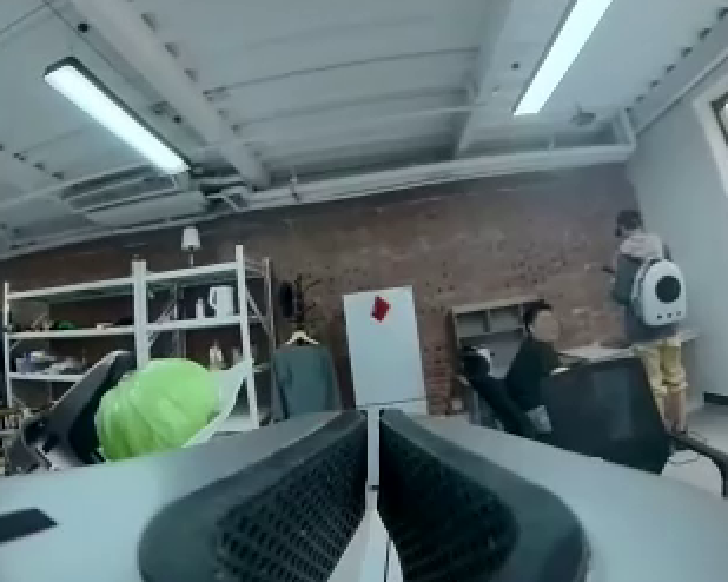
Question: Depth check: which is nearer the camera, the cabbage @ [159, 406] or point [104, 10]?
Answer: cabbage @ [159, 406]

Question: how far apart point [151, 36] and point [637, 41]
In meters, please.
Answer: 3.13

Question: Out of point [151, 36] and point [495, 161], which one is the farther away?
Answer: point [495, 161]

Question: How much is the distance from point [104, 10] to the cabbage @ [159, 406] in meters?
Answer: 1.81

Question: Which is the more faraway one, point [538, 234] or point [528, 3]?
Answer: point [538, 234]

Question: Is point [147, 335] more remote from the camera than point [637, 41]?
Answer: Yes.

